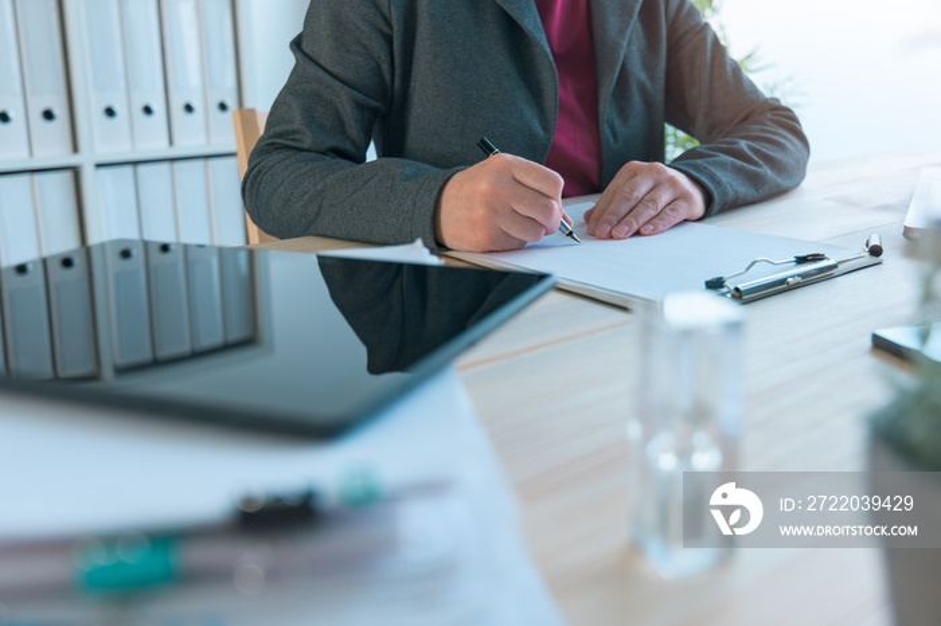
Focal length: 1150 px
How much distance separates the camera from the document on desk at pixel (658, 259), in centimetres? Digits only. 80.3
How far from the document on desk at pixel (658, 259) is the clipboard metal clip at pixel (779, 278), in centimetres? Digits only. 9.6
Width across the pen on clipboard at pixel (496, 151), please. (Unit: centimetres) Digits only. 0.9
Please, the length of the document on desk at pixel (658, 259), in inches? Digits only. 11.6
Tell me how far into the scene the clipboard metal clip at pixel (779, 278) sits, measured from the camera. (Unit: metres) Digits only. 0.736
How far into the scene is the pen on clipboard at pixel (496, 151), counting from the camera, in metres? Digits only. 0.918
